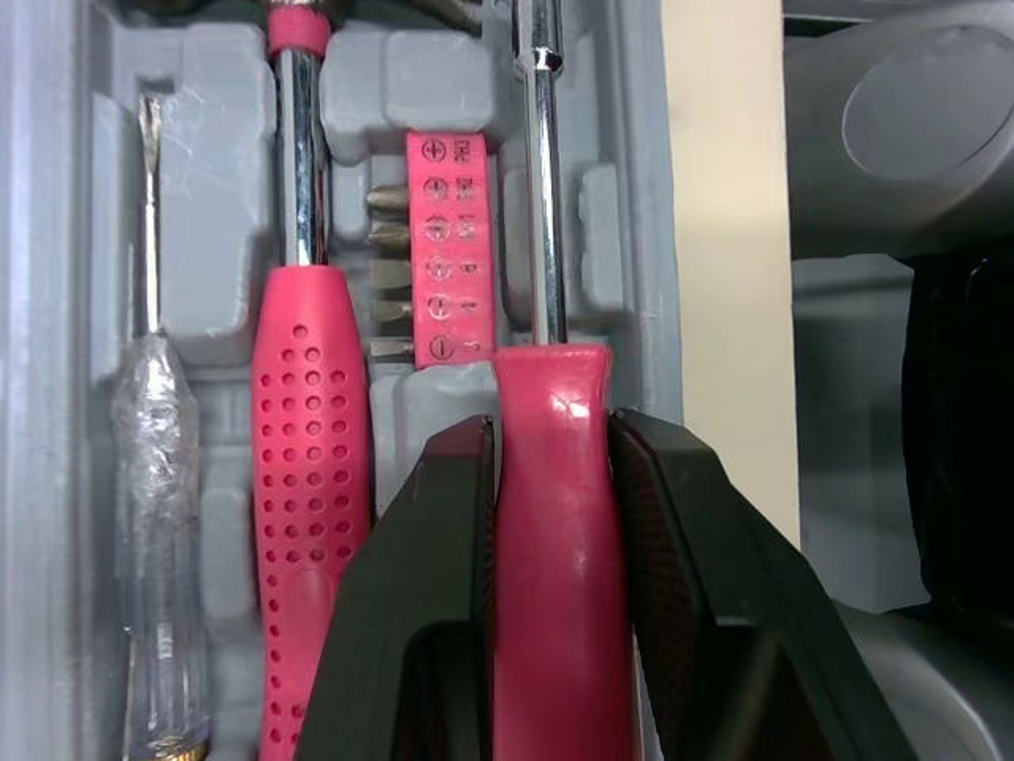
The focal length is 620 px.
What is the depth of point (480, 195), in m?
0.122
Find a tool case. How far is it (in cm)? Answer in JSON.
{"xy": [403, 75], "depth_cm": 12.1}
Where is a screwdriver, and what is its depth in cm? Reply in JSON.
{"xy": [167, 725], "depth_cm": 11.6}
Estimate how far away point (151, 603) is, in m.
0.118
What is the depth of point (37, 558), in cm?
11.1
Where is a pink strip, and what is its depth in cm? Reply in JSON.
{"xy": [297, 27], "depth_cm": 12.2}
